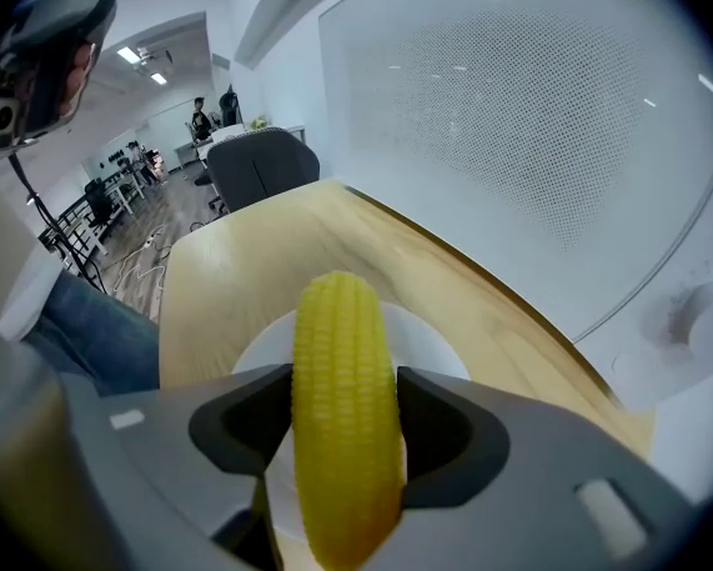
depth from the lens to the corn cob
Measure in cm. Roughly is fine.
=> Around 8 centimeters.
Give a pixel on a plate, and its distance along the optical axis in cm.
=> column 412, row 342, 12 centimeters
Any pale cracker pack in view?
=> No.
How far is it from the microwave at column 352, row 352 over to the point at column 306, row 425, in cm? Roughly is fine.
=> Microwave not visible.
